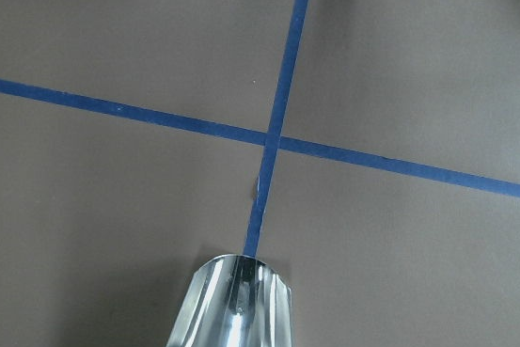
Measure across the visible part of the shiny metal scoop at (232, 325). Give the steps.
Actual size ≈ 8.5 cm
Endpoints: (174, 325), (291, 325)
Size in the image = 291 - 174 = 117 px
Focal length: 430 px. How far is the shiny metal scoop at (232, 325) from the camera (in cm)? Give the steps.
Depth = focal length * actual size / size in the image = 430 * 8.5 / 117 = 31.2 cm
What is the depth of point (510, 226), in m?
0.336
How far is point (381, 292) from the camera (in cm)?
33.3
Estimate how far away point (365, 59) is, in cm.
33.5
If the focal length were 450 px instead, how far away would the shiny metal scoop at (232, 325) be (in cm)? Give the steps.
Depth = focal length * actual size / size in the image = 450 * 8.5 / 117 = 32.7 cm
